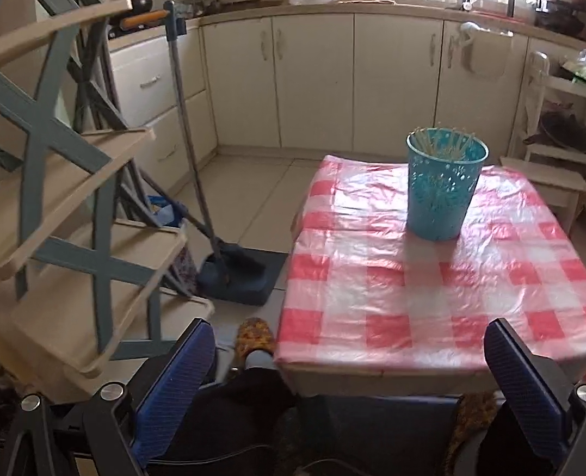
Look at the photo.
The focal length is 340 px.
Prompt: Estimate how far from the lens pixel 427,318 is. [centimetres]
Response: Maybe 40.9 centimetres.

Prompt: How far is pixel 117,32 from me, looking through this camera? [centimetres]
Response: It's about 118.8 centimetres away.

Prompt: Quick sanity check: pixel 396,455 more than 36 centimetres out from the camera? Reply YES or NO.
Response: YES.

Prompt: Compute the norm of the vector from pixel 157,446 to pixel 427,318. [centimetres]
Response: Approximately 40.3 centimetres.

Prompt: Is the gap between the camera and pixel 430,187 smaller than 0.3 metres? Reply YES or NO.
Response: NO.

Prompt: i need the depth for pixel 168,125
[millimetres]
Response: 1355 millimetres, roughly.

